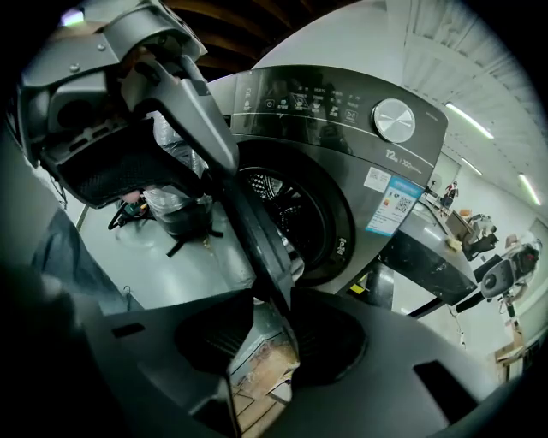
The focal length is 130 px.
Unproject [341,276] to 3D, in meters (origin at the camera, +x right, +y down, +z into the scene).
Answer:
(0.187, 0.148, 0.321)

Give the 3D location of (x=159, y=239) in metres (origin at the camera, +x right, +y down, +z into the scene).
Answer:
(-0.945, 0.128, 0.860)

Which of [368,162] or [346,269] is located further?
[346,269]

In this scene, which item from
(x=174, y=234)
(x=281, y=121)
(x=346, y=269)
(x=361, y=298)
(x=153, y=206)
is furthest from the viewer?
(x=174, y=234)

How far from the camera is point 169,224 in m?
0.773

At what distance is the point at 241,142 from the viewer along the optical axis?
24.0 centimetres

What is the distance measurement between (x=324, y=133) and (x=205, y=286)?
33.95 inches

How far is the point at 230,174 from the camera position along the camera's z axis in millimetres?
98

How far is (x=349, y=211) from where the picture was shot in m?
0.217

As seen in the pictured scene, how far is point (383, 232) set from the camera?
0.203m

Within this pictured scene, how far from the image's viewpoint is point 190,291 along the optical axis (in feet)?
2.094

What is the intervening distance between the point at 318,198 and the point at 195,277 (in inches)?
32.44

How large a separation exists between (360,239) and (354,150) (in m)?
0.169

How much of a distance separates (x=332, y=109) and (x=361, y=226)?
0.204 m

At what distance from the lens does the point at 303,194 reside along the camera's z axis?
25.3 centimetres

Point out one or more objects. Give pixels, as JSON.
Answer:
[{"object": "open door", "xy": [251, 228]}]

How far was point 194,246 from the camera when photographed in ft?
2.751

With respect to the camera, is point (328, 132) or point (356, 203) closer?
point (328, 132)
